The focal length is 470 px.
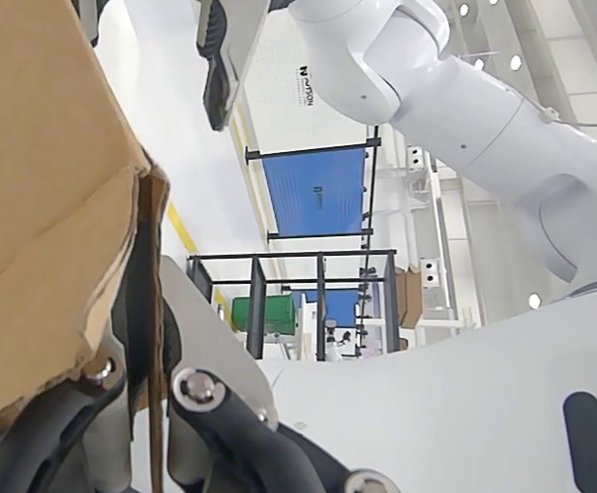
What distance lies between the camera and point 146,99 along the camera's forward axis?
2.119 metres

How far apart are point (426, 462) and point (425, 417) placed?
3.7 cm

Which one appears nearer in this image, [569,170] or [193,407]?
[193,407]

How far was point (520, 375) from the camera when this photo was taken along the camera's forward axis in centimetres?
42.0

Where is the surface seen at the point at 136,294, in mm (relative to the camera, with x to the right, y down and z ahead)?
(-36, 11, 101)

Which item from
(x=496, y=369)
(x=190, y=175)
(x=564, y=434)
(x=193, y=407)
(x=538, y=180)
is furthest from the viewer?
(x=190, y=175)

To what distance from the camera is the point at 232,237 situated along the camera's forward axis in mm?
3566

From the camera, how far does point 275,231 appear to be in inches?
179.74

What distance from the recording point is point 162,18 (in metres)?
2.393

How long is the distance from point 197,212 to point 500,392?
2501 mm

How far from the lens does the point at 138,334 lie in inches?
3.99

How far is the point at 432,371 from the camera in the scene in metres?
0.470

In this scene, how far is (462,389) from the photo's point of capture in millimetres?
440

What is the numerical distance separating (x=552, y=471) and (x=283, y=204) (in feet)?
13.416

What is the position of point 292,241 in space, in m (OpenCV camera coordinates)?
(-0.059, -0.045, 4.586)

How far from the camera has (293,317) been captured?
122.77 inches

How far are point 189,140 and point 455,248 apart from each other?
383.5cm

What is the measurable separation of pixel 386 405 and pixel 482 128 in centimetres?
28.2

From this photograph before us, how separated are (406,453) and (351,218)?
4.145m

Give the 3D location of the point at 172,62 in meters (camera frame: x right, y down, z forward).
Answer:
(-0.667, -1.018, 2.503)

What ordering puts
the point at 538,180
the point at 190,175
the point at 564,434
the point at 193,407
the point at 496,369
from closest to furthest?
the point at 193,407 → the point at 564,434 → the point at 496,369 → the point at 538,180 → the point at 190,175

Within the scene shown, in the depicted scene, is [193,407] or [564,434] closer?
[193,407]

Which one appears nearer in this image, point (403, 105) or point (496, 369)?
point (496, 369)
